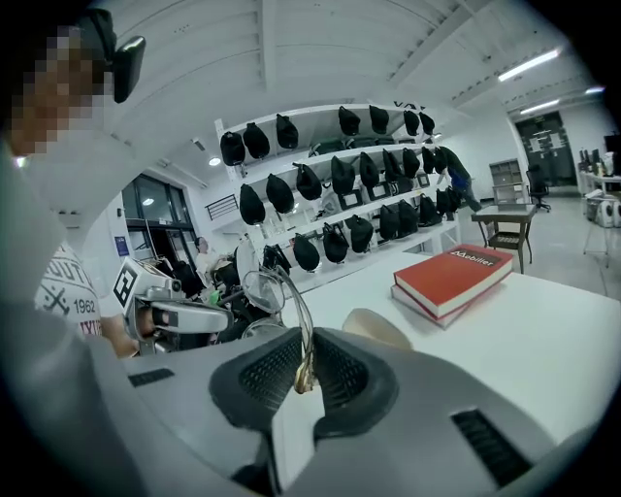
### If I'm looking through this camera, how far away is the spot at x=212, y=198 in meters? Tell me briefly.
The spot at x=212, y=198 sits about 5.35 m away.

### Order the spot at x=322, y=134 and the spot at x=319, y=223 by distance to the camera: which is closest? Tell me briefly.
The spot at x=319, y=223 is nearer.

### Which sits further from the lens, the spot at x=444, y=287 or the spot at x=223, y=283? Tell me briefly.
The spot at x=223, y=283 is the more distant one.

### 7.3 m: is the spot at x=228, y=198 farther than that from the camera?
nope

